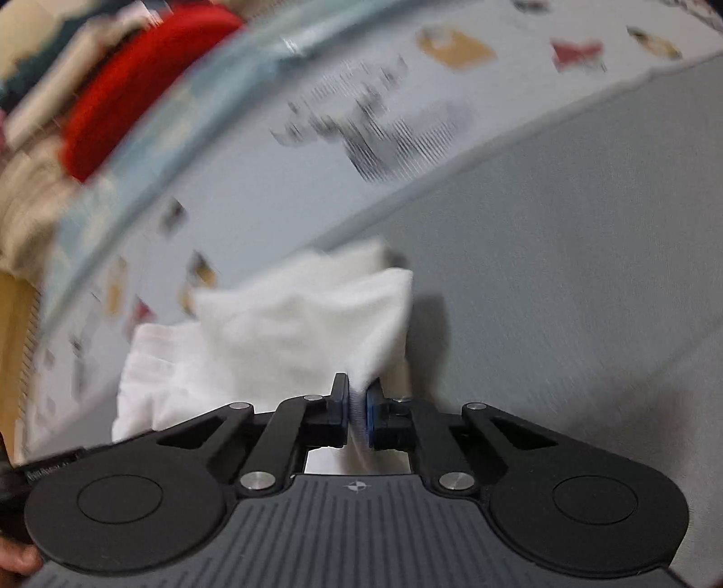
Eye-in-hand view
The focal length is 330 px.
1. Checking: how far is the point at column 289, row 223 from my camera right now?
approx. 31.8 centimetres
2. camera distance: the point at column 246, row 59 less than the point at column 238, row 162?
no
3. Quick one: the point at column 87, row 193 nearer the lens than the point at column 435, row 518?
no
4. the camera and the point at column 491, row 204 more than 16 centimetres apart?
yes
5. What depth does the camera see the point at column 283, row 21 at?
approx. 52.9 centimetres
